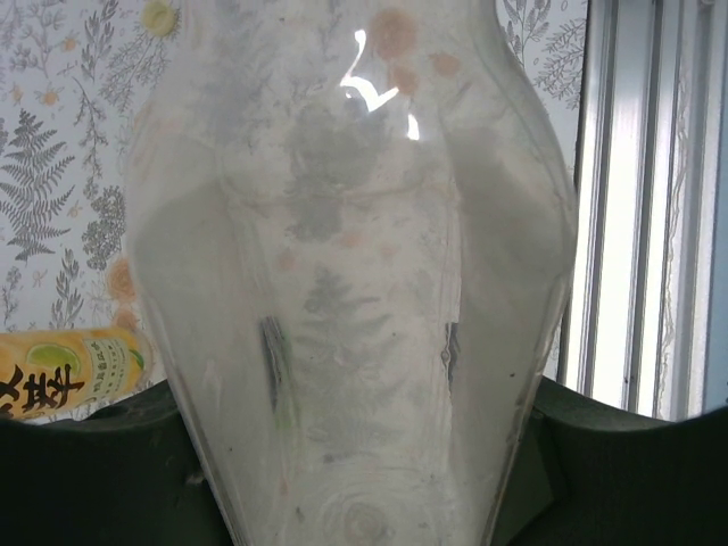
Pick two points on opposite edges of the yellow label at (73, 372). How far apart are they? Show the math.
Real size ≈ 5.5 cm
Endpoints: (72, 331), (75, 406)
Size in pixels = √((75 - 72)² + (406 - 331)²) = 75 px
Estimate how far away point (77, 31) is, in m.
0.449
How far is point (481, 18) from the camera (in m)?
0.350
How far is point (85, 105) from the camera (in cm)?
44.0
